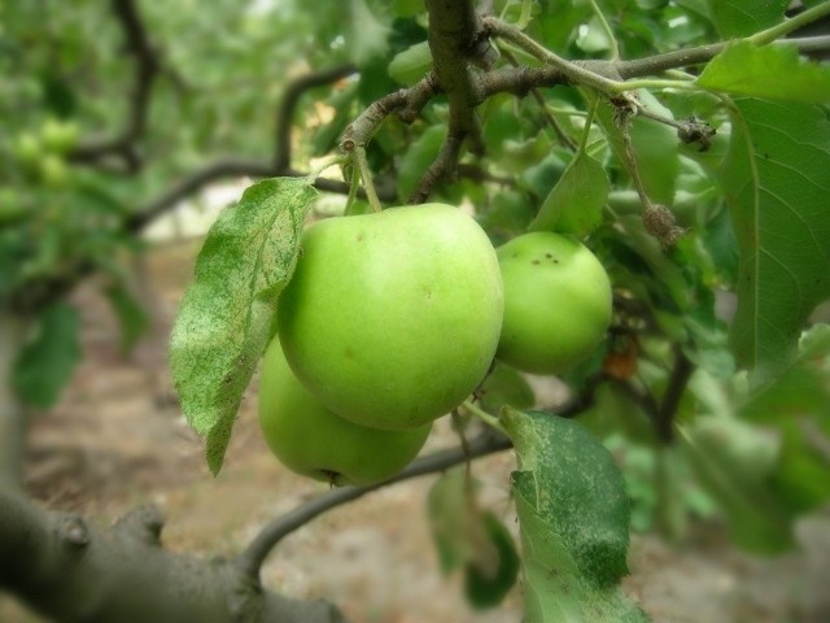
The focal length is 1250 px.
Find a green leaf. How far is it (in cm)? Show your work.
Location: (235, 305)
Edges: (212, 469), (276, 178)
Apparent span = √((276 - 212)² + (469 - 178)²) = 298 px
Real span ≈ 8.6 cm
Distance from the camera = focal length · real span / apparent span = 1250 · 8.6 / 298 = 36.1 cm
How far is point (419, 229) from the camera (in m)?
0.367
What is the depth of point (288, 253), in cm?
35.8
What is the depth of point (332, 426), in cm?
41.5
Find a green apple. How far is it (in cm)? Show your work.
Location: (392, 313)
Edges: (314, 393), (477, 225)
Apparent span = √((477 - 314)² + (393 - 225)²) = 234 px
Real span ≈ 6.8 cm
Distance from the camera = focal length · real span / apparent span = 1250 · 6.8 / 234 = 36.3 cm
